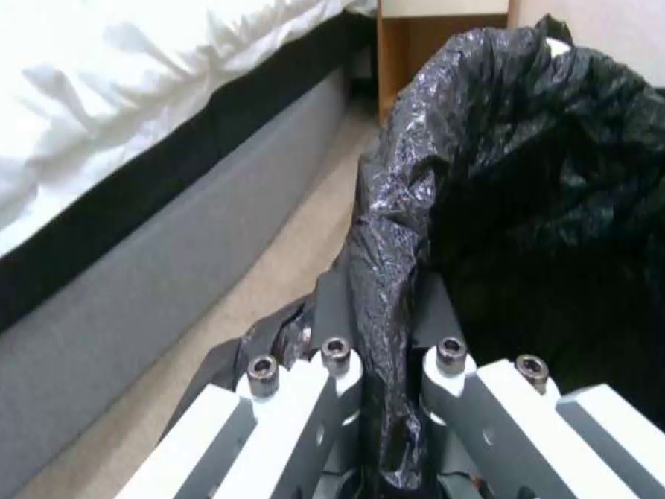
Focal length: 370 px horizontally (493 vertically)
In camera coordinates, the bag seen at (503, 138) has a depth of 147 mm.
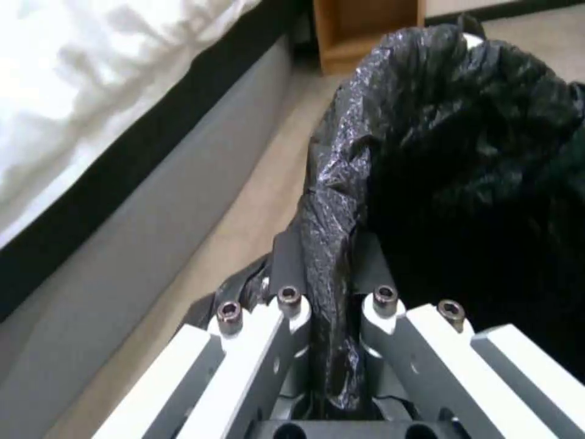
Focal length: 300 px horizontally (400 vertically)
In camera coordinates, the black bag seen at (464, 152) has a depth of 166 mm.
